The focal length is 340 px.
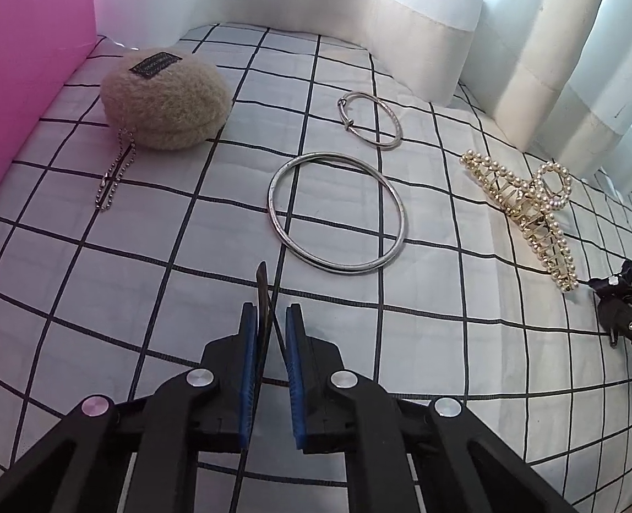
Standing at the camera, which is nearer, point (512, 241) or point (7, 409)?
point (7, 409)

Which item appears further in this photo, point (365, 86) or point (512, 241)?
point (365, 86)

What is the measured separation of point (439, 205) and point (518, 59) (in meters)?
0.152

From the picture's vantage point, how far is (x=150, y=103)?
0.133 metres

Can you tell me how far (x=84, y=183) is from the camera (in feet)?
0.473

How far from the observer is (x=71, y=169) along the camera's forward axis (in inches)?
5.73

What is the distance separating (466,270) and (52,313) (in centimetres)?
20.4

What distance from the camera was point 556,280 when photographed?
0.600 feet

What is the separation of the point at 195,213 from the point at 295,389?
103 mm

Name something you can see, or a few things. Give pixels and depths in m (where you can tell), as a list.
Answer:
- fuzzy beige pouch (164, 106): 0.135 m
- large silver bangle (336, 213)
- checked cloth (107, 279): 0.127 m
- thin brown hair pin (263, 296): 0.139 m
- smaller silver ring (369, 120)

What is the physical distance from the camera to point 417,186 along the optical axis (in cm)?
19.0

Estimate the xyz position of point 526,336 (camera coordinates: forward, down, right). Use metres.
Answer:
(0.160, 0.047, 0.120)

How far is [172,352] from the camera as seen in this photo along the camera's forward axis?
0.122 m

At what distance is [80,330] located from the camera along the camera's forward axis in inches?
4.48

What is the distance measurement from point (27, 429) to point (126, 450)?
8.1 centimetres

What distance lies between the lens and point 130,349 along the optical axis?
0.385ft

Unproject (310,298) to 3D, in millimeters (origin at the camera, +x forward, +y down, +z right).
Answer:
(146, 18, -2)

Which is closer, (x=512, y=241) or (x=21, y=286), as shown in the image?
(x=21, y=286)
